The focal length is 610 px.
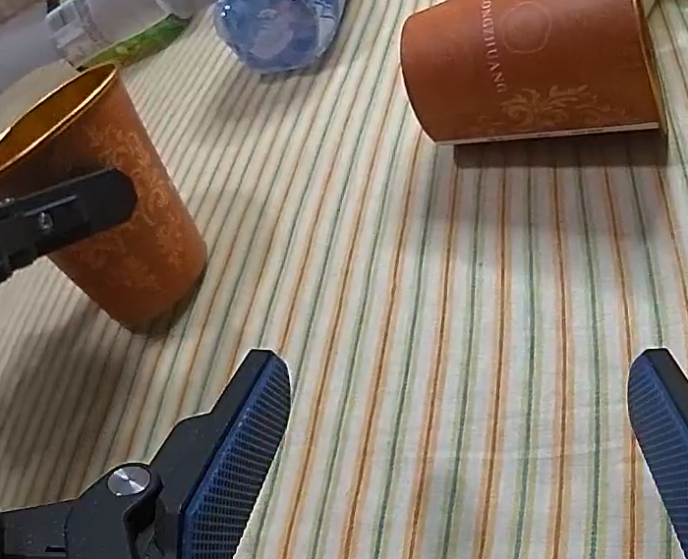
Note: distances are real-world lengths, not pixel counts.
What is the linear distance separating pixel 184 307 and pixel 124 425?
5.4cm

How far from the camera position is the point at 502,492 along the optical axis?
150 millimetres

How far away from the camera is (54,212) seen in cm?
16.5

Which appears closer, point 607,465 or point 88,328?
point 607,465

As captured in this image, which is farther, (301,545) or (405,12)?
(405,12)

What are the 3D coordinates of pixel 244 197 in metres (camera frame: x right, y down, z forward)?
(-0.045, -0.035, 0.267)

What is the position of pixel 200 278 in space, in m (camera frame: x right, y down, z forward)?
(-0.060, 0.001, 0.247)

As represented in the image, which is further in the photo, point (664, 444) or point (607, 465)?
point (607, 465)

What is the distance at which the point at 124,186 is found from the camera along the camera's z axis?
7.40 inches

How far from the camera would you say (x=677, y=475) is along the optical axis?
0.081 m

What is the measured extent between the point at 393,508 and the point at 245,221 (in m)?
0.143

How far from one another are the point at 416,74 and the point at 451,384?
0.105m

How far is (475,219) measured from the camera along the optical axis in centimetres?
20.8

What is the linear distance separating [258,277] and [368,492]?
0.100 m

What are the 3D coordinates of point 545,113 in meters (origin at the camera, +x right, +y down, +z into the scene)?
(0.065, -0.054, 0.184)

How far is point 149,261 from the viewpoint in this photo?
21.8 cm

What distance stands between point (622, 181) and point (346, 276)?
4.05 inches

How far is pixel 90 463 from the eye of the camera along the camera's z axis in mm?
212

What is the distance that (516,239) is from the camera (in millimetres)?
195

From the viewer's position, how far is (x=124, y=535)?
7.0cm

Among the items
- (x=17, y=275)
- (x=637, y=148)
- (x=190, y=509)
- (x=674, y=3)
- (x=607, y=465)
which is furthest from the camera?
(x=17, y=275)

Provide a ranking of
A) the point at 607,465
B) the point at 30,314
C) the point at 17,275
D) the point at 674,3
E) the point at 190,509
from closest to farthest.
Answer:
the point at 190,509 → the point at 607,465 → the point at 674,3 → the point at 30,314 → the point at 17,275

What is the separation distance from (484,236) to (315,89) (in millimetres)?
142
